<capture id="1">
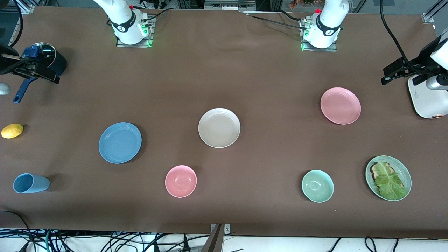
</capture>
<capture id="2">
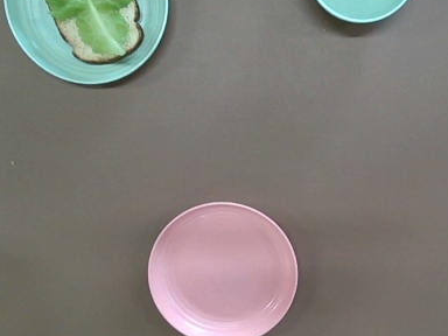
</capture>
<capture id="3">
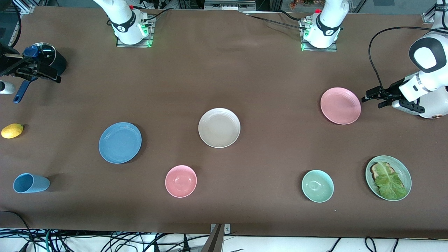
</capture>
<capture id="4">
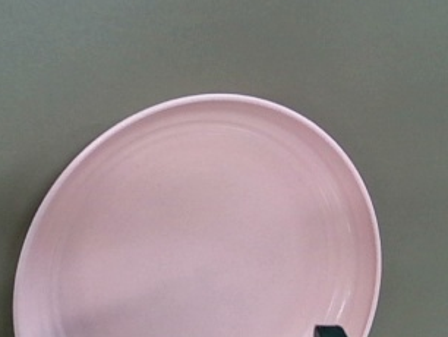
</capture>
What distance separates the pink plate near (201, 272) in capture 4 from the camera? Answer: 31.7 cm
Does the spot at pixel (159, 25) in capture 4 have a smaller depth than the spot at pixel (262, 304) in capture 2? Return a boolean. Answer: True
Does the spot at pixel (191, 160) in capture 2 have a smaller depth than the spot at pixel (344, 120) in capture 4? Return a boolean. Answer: False
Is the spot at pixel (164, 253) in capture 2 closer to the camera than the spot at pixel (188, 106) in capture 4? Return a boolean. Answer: False
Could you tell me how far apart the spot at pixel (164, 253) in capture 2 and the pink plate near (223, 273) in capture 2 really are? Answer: 8.5 cm
